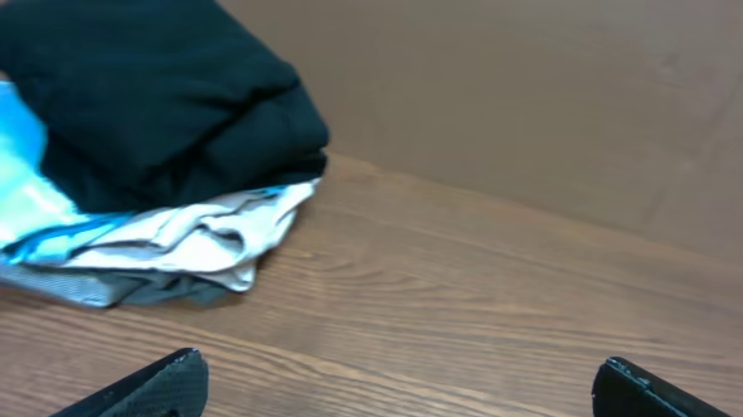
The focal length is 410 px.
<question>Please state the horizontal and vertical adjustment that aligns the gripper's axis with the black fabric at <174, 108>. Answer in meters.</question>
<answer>left 0.158, up 0.023</answer>
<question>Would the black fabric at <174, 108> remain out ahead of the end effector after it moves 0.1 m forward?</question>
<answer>yes</answer>
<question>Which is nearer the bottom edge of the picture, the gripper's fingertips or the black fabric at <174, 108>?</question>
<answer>the gripper's fingertips</answer>
